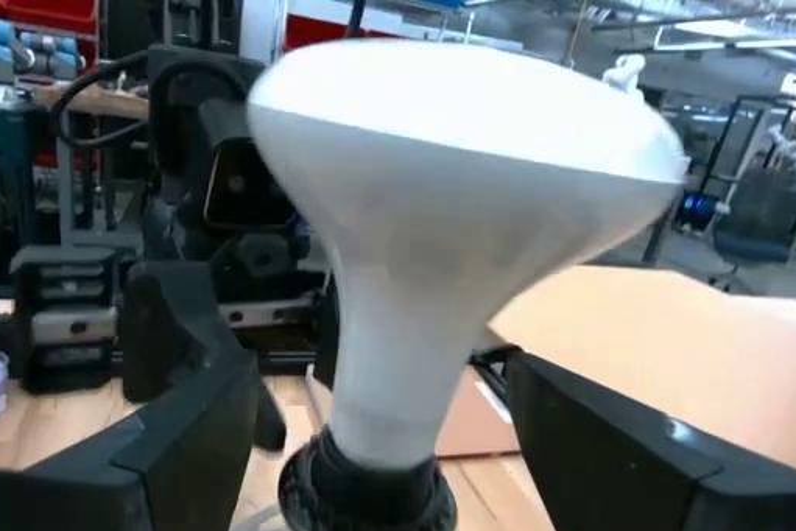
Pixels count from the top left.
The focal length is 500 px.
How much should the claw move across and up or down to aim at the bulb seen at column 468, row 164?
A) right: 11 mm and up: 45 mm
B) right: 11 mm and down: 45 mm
A
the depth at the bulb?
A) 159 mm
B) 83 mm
B
